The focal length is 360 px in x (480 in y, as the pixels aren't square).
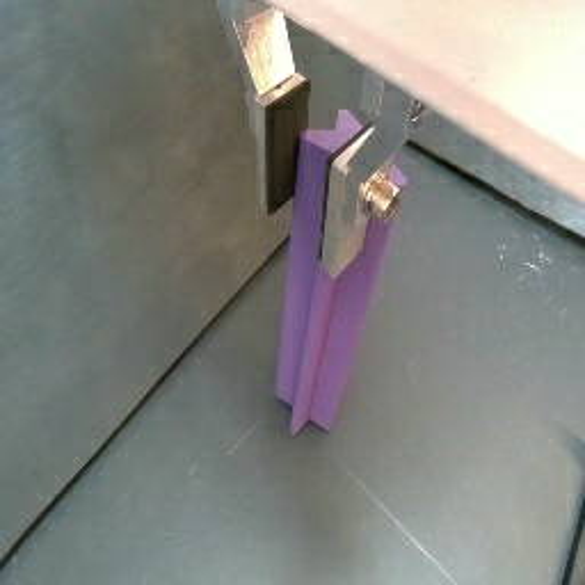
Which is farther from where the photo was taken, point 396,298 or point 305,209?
point 396,298

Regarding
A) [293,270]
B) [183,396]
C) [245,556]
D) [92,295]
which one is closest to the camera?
[293,270]

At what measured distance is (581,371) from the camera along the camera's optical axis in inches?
10.21

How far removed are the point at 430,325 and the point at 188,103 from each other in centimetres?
22.6

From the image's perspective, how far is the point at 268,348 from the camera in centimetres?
27.6

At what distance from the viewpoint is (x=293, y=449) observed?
240mm

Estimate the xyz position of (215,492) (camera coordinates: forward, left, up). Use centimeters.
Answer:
(22.9, 4.5, -9.5)

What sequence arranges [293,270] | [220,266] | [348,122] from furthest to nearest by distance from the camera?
[220,266]
[293,270]
[348,122]

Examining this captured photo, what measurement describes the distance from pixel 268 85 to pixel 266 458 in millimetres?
177

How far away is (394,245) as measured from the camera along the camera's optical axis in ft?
1.05

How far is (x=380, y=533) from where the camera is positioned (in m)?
0.21

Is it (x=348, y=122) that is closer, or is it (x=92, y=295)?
(x=348, y=122)

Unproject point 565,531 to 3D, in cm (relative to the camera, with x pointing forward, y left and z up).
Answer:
(21.3, -16.8, -10.6)

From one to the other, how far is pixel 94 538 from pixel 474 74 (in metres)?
0.26

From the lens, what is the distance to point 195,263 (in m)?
0.27

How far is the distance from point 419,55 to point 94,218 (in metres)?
0.23

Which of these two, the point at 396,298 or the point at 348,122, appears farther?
the point at 396,298

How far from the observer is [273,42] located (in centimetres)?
12.2

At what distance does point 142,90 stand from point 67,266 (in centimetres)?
10.5

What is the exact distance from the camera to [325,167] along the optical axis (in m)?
0.14

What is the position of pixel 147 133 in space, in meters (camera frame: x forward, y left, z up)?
(0.252, 0.098, 0.086)

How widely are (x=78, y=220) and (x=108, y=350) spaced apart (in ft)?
0.22

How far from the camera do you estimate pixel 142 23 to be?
0.819ft
